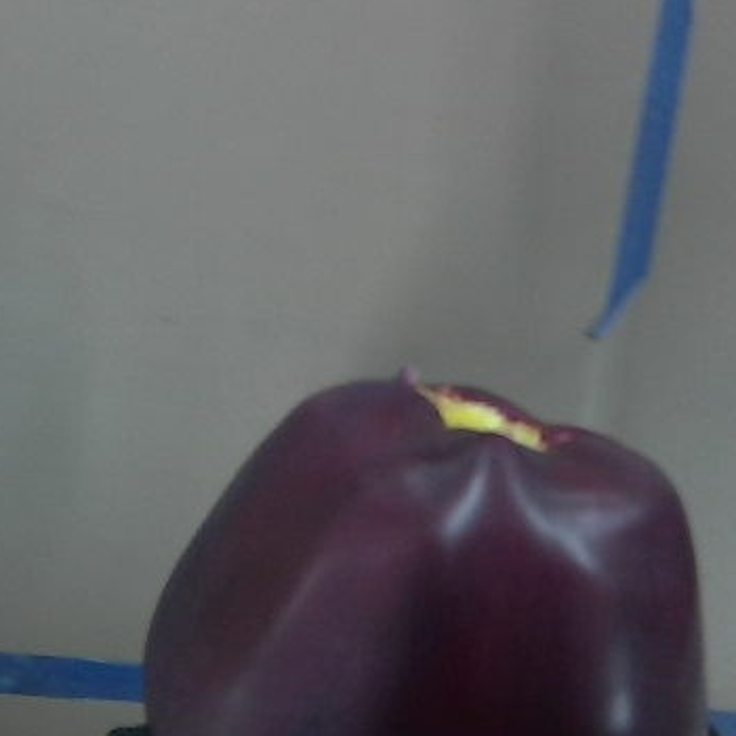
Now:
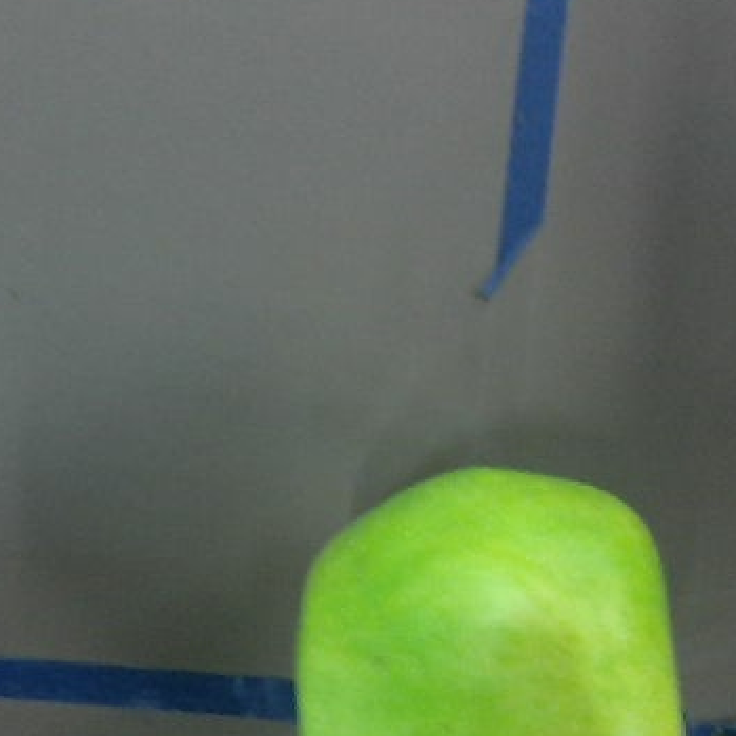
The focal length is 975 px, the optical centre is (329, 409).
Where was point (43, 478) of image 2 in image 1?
[180, 491]
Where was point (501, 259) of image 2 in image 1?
[605, 300]
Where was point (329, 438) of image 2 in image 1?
hidden
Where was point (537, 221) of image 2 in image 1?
[638, 267]
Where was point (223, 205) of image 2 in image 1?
[360, 239]
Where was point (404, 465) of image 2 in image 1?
hidden
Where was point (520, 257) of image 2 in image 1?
[622, 299]
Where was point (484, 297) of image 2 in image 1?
[589, 334]
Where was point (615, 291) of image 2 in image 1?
[702, 332]
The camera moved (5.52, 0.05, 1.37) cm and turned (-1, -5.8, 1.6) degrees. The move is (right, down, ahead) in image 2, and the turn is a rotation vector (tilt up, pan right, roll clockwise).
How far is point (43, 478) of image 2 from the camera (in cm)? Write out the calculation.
Same point in image 1: (180, 491)
Lens distortion: small
Corrected for the turn = (180, 491) rotated by (1, 5.8, -1.6) degrees = (282, 476)
Disparity in x = 282 - 43 = 239 px
Pixels from centre = 282 - 329 = -47 px
Depth = (focal length · move right - pixels from centre · move ahead) / disparity = (975 · 5.52 - (-47) · 1.37) / 239 = (5382 - (-64.39)) / 239 = 5446.39 / 239 = 22.8 cm
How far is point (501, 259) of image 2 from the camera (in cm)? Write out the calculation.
Same point in image 1: (605, 300)
Lens distortion: small
Corrected for the turn = (605, 300) rotated by (1, 5.8, -1.6) degrees = (712, 269)
Disparity in x = 712 - 501 = 211 px
Pixels from centre = 712 - 329 = 383 px
Depth = (focal length · move right - pixels from centre · move ahead) / disparity = (975 · 5.52 - 383 · 1.37) / 211 = (5382 - 524.71) / 211 = 4857.29 / 211 = 23.0 cm
